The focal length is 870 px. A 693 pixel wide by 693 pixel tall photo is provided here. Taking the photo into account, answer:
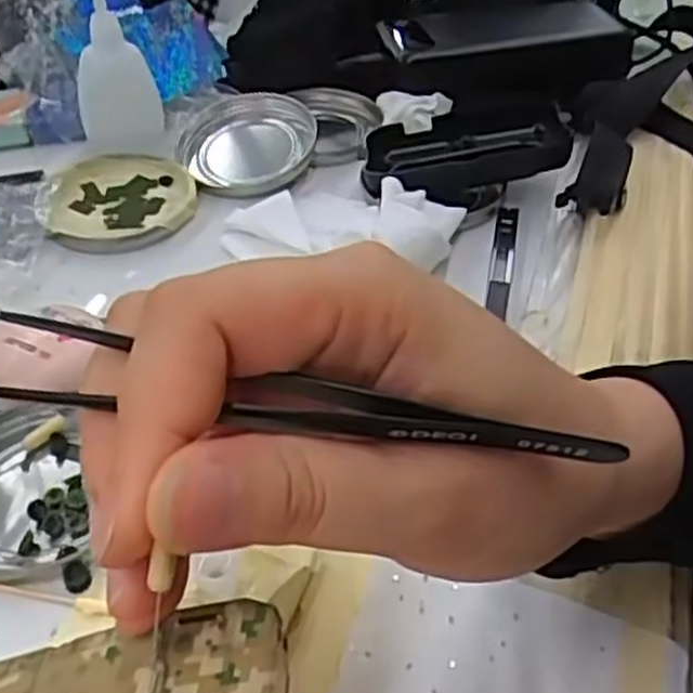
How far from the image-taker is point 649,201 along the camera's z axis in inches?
18.02

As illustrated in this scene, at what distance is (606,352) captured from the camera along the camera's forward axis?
379 millimetres

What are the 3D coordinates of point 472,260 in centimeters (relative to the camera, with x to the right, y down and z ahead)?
(6.5, -4.5, 44.8)

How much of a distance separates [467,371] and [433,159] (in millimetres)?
336

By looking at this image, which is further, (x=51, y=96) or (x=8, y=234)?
(x=51, y=96)

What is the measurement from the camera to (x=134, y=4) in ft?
1.71

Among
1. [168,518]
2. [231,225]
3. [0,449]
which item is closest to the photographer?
[168,518]

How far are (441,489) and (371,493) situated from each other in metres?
0.01

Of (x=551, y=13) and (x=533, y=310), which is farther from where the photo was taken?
(x=551, y=13)

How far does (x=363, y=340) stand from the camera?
0.549 feet

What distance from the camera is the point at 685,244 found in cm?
44.0

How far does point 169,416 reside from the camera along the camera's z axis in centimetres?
14.8

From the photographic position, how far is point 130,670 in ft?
0.57

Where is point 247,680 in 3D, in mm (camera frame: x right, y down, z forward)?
(-18, 60, 162)

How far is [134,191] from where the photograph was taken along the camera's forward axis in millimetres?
482

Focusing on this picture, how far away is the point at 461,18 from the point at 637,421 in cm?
38.8

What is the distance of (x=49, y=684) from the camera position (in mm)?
184

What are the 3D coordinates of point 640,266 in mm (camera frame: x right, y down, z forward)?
(145, -39, 420)

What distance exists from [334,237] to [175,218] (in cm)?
8.6

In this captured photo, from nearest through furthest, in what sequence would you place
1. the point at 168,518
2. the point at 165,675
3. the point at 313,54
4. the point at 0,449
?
the point at 168,518 → the point at 165,675 → the point at 0,449 → the point at 313,54

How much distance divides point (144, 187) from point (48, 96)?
9.9 centimetres
